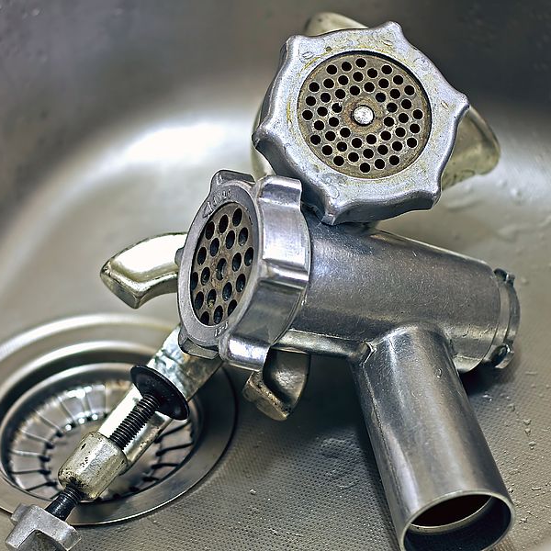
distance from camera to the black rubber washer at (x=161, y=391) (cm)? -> approximately 52.5 cm
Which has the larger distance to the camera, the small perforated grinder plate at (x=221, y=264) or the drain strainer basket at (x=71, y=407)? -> the drain strainer basket
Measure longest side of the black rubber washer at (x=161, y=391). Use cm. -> approximately 2.9 cm
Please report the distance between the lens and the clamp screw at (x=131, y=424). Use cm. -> approximately 52.5 cm
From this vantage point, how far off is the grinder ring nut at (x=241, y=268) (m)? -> approximately 0.469 m
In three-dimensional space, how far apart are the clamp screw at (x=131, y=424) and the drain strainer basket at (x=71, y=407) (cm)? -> approximately 8.0 cm
